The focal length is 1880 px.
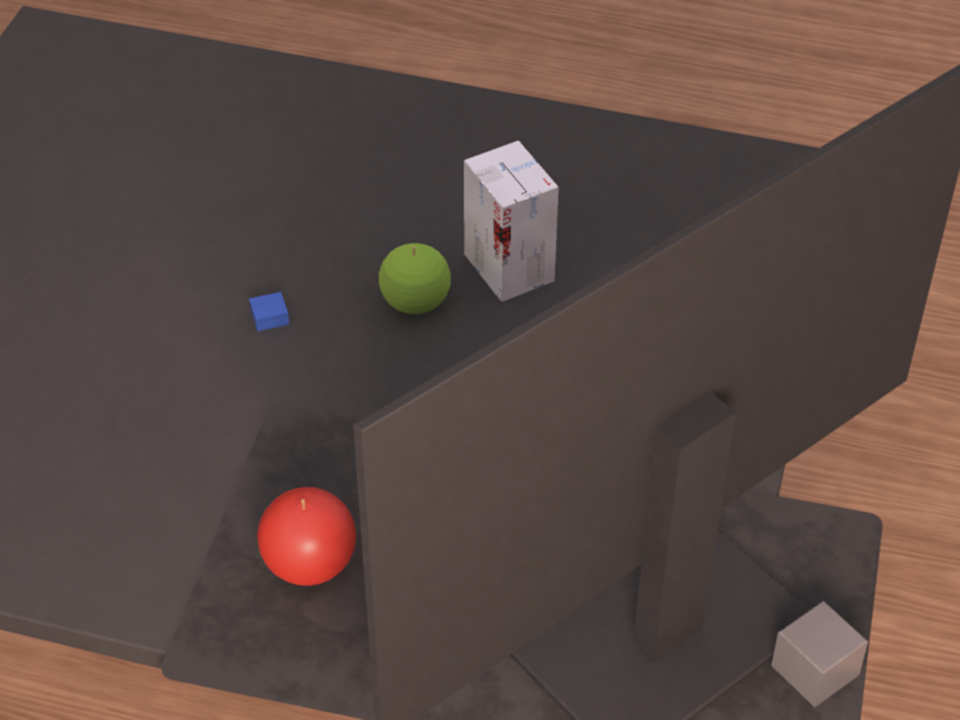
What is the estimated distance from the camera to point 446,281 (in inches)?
70.36

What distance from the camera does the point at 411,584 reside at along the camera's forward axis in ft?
4.102

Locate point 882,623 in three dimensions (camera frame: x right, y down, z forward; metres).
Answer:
(0.516, 0.338, 2.416)

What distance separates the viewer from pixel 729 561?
1.600 metres

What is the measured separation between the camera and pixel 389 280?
177.7 centimetres

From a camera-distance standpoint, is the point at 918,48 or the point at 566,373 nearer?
the point at 566,373

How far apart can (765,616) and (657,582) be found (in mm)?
150

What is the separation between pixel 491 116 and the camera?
2.014 m

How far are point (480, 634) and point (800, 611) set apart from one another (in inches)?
13.27

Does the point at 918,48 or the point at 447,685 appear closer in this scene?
the point at 447,685

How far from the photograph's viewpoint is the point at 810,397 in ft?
4.889

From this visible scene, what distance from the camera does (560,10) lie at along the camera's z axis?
329.1 cm

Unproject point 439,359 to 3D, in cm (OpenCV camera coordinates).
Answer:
(-3.8, 0.0, 177.4)

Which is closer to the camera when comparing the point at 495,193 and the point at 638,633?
the point at 638,633

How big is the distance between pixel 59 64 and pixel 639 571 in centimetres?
91.8

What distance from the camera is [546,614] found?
141.0 cm

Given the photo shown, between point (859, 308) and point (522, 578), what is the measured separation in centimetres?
34.3
